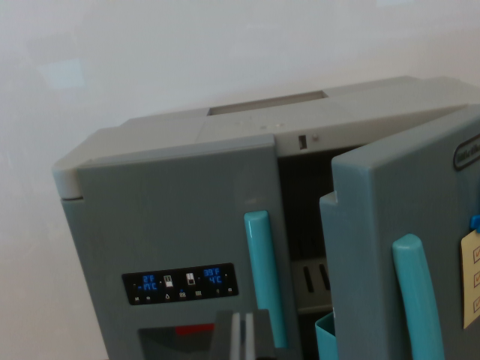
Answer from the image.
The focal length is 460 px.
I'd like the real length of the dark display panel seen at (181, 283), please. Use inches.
3.1 inches
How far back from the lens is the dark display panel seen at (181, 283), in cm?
32.7 centimeters
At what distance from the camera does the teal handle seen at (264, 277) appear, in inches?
12.3 inches
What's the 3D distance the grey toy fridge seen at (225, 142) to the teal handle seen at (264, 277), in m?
0.096 meters
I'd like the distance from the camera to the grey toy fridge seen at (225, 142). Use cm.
31.5 centimeters
